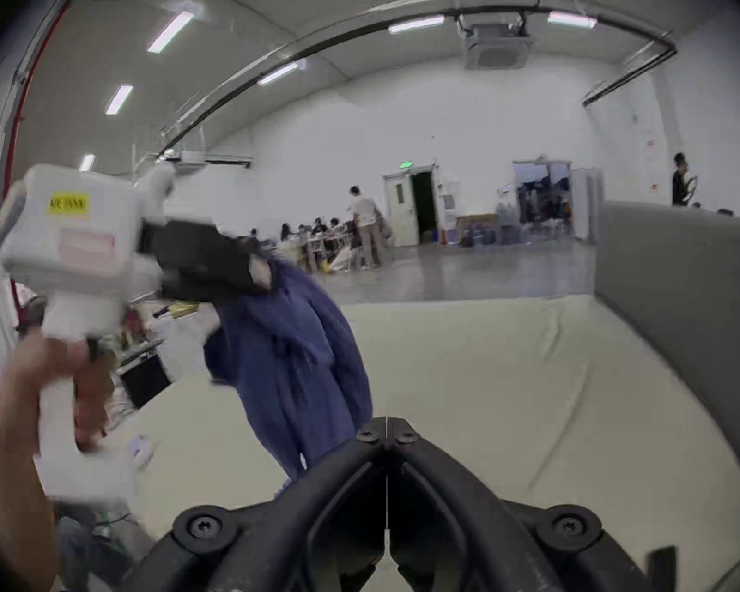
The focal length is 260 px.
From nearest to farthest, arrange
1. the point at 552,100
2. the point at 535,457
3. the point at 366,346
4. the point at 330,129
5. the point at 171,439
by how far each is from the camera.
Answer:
the point at 535,457
the point at 171,439
the point at 366,346
the point at 552,100
the point at 330,129

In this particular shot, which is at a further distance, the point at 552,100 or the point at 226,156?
the point at 226,156

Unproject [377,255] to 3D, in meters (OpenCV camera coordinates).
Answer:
(0.140, -0.823, 5.236)

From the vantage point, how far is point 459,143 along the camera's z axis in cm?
556.8

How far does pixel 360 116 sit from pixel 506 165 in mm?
4024

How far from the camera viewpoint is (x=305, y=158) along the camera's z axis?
6.941 m

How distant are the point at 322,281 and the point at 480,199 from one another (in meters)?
4.345

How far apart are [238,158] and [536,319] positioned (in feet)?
30.026

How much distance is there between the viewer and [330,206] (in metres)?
7.211

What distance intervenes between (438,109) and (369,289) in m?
5.171

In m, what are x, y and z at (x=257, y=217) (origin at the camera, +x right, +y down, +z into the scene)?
(-3.778, -2.637, 8.120)

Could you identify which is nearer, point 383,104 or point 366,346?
point 366,346

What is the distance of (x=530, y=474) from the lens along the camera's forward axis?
0.381 m

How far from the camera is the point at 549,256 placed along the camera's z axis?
409.4cm

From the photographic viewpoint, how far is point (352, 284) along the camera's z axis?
4.169 meters

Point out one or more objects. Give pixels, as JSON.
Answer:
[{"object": "shirt", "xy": [307, 353]}]

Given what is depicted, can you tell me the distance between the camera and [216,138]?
7.232 m

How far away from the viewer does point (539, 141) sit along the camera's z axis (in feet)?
15.893
